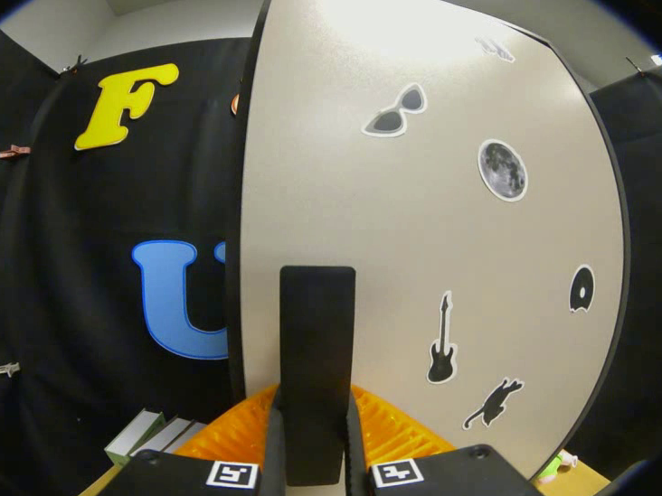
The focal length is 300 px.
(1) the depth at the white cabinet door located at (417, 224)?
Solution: ~0.163 m
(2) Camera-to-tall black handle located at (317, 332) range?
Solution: ~0.114 m
